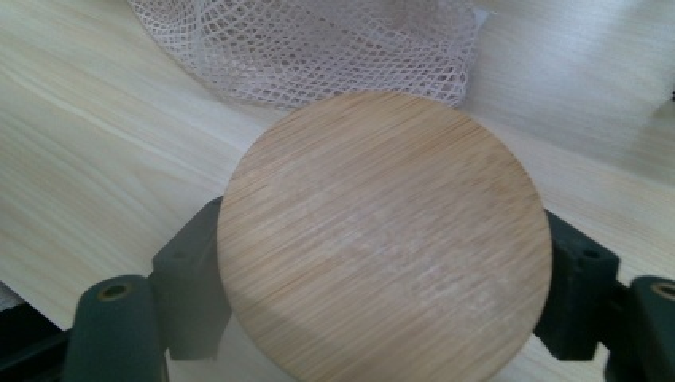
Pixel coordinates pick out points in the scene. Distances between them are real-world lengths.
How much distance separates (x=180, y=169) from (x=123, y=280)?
122mm

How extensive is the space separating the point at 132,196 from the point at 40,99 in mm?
95

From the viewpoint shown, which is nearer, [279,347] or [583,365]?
[279,347]

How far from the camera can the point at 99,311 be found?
57 millimetres

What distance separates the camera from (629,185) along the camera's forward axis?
170mm

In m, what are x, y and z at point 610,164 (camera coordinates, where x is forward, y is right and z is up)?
(0.175, 0.139, 0.013)

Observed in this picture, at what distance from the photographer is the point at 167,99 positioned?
0.651 feet

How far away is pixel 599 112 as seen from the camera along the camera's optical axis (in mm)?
190

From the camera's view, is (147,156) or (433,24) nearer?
(147,156)

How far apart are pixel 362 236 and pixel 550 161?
6.20 inches

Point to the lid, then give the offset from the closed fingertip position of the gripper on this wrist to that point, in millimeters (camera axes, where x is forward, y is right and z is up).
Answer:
(382, 239), offset (-51, -1, -2)

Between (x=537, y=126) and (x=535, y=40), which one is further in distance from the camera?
(x=535, y=40)

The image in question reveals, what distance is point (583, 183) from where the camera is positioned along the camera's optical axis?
0.559 ft

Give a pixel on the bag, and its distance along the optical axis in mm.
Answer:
[317, 48], 209 mm

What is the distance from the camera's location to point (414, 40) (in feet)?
0.671

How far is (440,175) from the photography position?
66 millimetres

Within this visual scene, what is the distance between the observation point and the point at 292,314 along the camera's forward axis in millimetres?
57

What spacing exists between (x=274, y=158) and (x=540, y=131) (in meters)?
0.172

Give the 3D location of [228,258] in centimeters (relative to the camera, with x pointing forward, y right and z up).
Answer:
(6.1, -1.9, -1.2)
